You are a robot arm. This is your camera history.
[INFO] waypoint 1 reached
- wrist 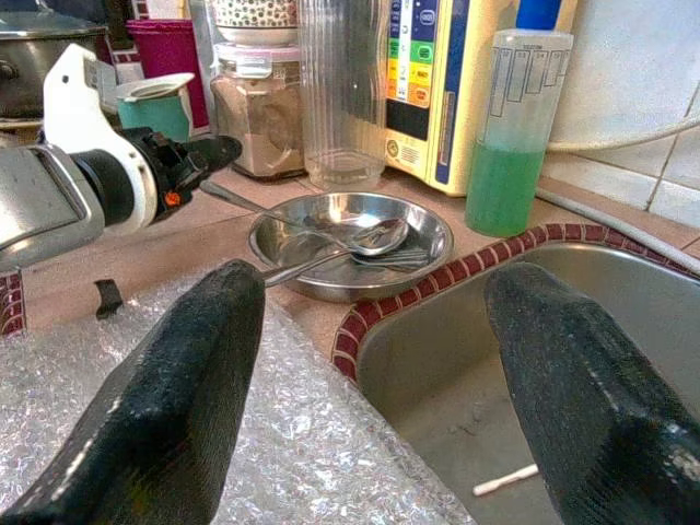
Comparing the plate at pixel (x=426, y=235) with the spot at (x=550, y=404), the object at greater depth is the plate at pixel (x=426, y=235).
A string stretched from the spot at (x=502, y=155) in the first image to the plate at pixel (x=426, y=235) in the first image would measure 9.5 cm.
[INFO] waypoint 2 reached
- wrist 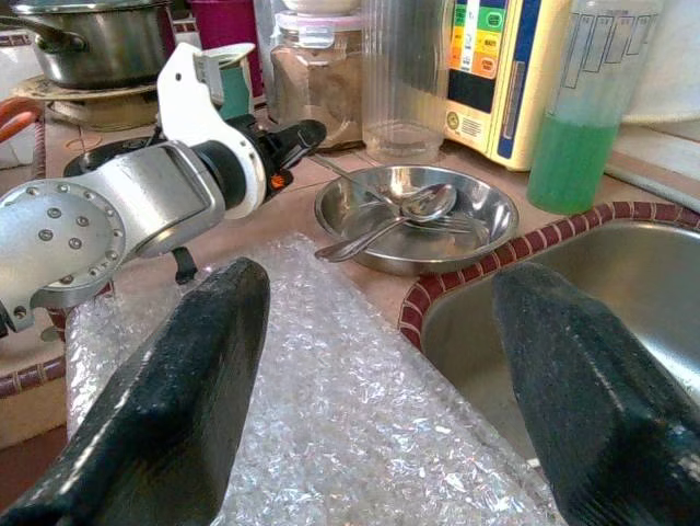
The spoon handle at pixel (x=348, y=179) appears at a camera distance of 40.6 cm.
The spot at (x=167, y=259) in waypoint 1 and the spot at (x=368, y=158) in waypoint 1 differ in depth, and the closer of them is the spot at (x=167, y=259) in waypoint 1.
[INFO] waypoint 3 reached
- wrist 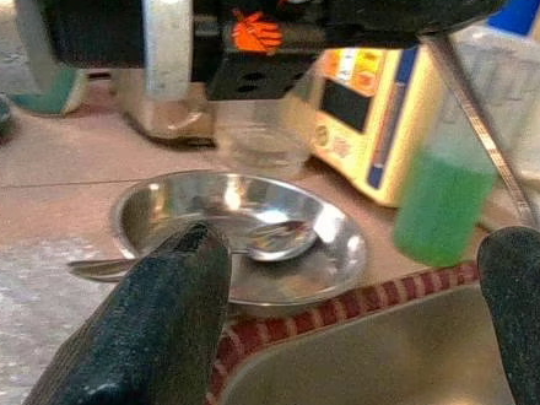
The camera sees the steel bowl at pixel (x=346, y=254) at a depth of 32.1 cm.
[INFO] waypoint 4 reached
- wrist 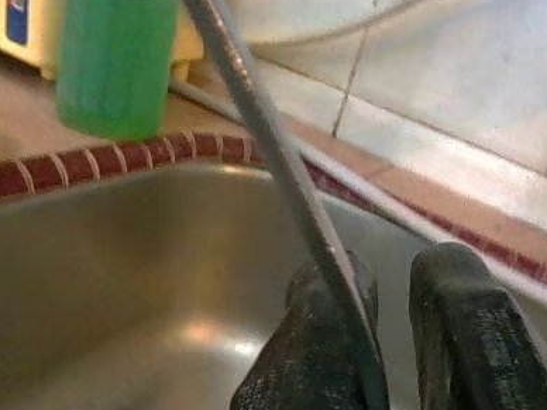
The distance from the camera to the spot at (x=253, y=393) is 6.2 cm.
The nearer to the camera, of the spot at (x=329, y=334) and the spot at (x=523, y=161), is the spot at (x=329, y=334).
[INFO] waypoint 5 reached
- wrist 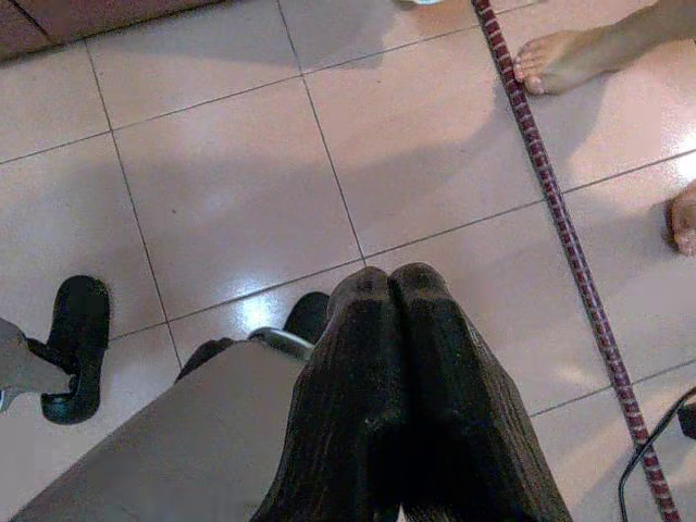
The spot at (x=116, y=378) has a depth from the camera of 61.9 cm.
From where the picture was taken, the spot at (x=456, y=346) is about 6.6 cm away.
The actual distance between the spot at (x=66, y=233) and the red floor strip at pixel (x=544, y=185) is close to 72.3 cm.
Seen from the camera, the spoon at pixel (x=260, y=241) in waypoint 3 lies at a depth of 34.3 cm.
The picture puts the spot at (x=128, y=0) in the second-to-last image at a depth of 30.0 cm.
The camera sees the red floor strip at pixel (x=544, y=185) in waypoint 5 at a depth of 67.8 cm.
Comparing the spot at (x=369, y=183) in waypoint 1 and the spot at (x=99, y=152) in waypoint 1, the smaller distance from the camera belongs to the spot at (x=99, y=152) in waypoint 1.
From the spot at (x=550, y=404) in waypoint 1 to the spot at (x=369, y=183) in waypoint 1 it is 43.2 cm.
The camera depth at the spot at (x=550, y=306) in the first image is 7.6 cm.
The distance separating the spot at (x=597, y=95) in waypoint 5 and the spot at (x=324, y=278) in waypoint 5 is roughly 52.5 cm.
